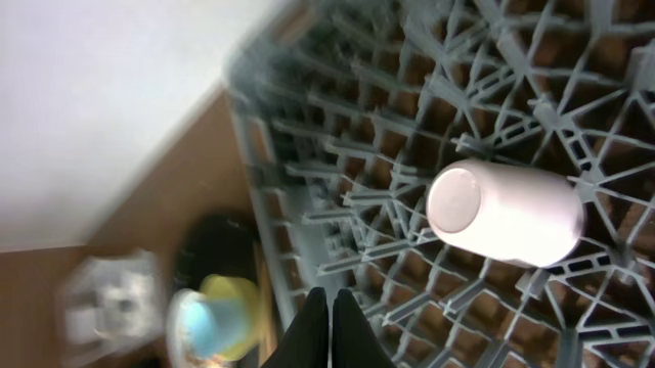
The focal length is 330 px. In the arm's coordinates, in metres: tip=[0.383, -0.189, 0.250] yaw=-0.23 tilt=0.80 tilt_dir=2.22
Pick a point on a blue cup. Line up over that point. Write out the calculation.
Blue cup: at (215, 318)
Where the gripper would land: (475, 245)
Error right in the image ≈ -0.331 m
Error up in the image ≈ -0.130 m
Image right, in the arm's axes = (cos(yaw), sin(yaw)) = (cos(-0.23), sin(-0.23)) = (0.974, -0.228)
Image up, in the arm's axes = (-sin(yaw), cos(yaw)) = (0.228, 0.974)
Move = error right × image right + error up × image up = -0.331 × (0.974, -0.228) + (-0.130) × (0.228, 0.974) = (-0.352, -0.051) m
Target = tip + move = (0.383, -0.189) + (-0.352, -0.051) = (0.031, -0.240) m
Length of the move = √((-0.352)² + (-0.051)²) = 0.356 m
Lined up already (within 0.02 m)? 0.356 ≥ 0.02, so no
